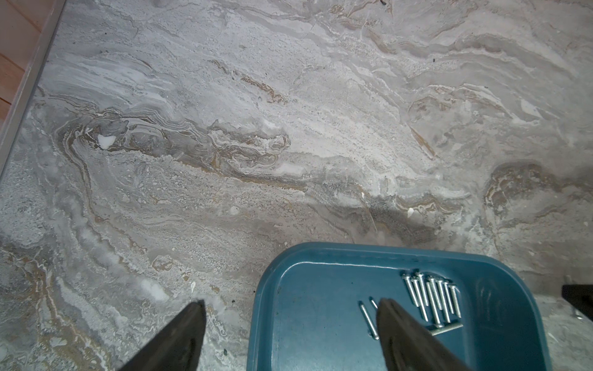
In the gripper's forward direction, the gap from the tips to the screw at (404, 276) measures 0.11 meters.
Relative to the end effector, the screw at (404, 276) falls on the right.
